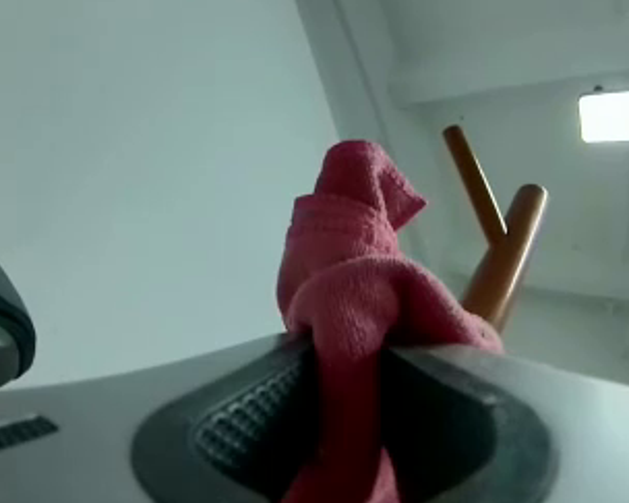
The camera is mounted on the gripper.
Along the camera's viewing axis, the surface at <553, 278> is 164.1 cm out.
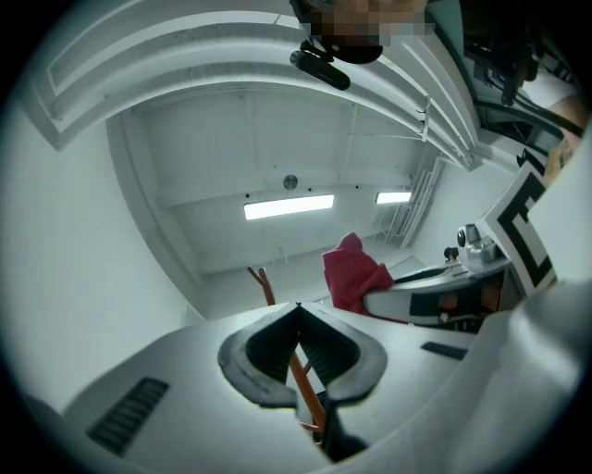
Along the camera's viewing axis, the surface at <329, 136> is 156.3 cm out.
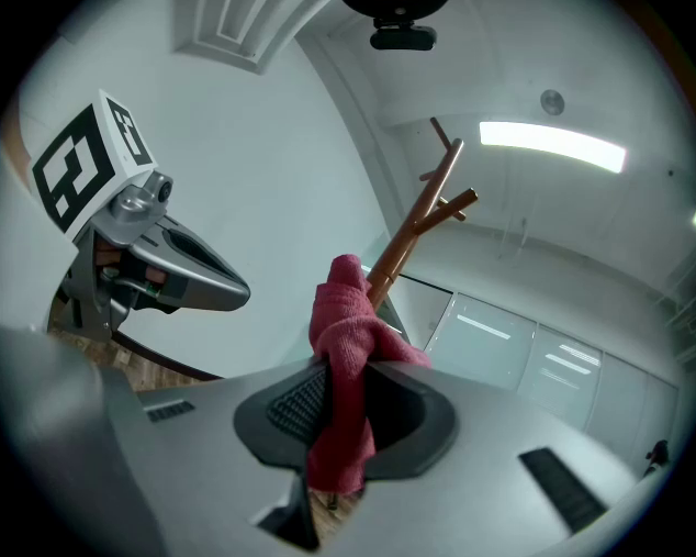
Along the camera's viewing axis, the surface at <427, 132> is 120.0 cm out.
